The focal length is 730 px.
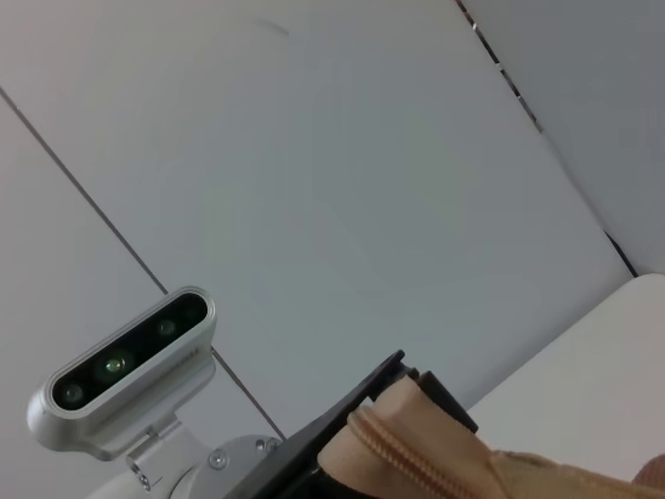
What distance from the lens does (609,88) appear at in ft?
2.119

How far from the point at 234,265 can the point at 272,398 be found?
0.140 metres

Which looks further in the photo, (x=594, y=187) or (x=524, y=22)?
(x=594, y=187)

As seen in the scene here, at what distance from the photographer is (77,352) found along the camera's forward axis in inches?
27.08

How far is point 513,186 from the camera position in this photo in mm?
774

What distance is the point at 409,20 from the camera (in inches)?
28.75

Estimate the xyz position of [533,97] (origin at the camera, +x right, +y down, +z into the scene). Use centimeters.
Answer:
(20.6, -15.6, 75.5)

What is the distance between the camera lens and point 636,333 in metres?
0.684

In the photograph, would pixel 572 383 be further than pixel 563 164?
No

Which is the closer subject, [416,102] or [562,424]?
[562,424]

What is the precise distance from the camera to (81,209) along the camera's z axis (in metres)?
0.677

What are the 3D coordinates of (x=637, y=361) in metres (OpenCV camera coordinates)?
(0.267, 0.098, 0.647)

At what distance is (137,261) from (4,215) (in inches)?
4.78

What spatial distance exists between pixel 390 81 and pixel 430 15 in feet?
0.254

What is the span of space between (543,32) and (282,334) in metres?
0.378

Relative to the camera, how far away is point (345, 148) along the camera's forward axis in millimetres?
729

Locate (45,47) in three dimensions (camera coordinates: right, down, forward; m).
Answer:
(-0.255, -0.179, 0.659)

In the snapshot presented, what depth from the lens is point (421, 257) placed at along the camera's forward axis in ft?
2.486

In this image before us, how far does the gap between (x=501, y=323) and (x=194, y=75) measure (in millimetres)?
401

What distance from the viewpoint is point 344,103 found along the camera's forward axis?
724 mm

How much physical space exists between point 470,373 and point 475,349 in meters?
0.026
